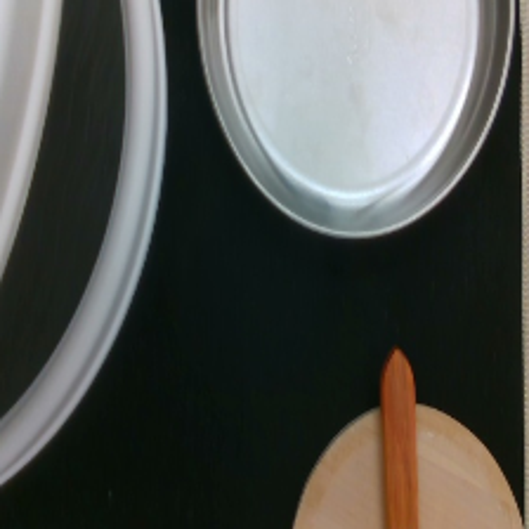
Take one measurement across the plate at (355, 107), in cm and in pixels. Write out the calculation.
Real span ≈ 14.7 cm
Edges: (218, 119), (492, 119)
Apparent span = 492 - 218 = 274 px
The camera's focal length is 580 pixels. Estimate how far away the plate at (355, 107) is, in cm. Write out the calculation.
Distance = focal length · real span / apparent span = 580 · 14.7 / 274 = 31.1 cm
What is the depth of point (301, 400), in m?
0.314
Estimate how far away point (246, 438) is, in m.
0.313
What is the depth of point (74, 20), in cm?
31.3
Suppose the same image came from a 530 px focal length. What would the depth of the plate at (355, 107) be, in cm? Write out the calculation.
Distance = focal length · real span / apparent span = 530 · 14.7 / 274 = 28.4 cm
